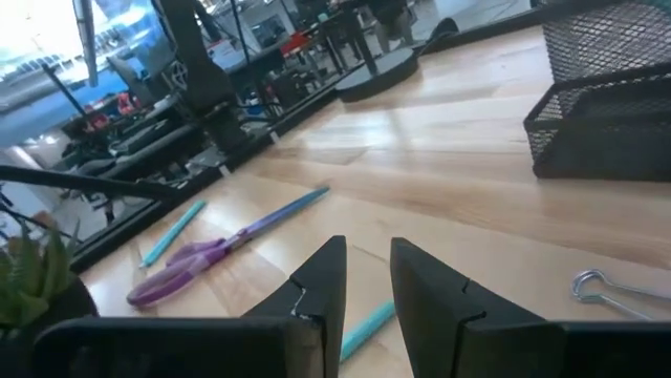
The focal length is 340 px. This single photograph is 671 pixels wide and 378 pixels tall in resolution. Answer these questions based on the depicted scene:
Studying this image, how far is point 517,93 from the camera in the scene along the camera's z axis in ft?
1.066

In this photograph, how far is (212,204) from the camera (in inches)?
18.49

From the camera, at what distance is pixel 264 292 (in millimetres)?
239

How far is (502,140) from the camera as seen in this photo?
266mm

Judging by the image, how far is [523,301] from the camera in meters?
0.147

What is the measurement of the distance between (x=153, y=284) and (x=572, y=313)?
0.324 m

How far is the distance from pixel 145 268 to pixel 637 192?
0.434m

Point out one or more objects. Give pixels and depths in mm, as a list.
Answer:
- scissors (211, 252): 311 mm

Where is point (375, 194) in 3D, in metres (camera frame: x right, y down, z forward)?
(0.032, 0.003, 0.285)

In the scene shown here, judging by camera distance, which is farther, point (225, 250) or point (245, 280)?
point (225, 250)

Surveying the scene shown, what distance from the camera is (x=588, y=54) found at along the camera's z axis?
20.7 cm

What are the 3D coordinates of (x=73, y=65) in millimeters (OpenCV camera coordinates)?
(-2805, -1330, 3588)

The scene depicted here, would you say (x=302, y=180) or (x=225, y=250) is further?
(x=302, y=180)

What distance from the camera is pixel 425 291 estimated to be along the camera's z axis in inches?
2.97

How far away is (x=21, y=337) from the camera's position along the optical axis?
0.229 metres

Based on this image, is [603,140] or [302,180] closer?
[603,140]

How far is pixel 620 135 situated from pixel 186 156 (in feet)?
3.291
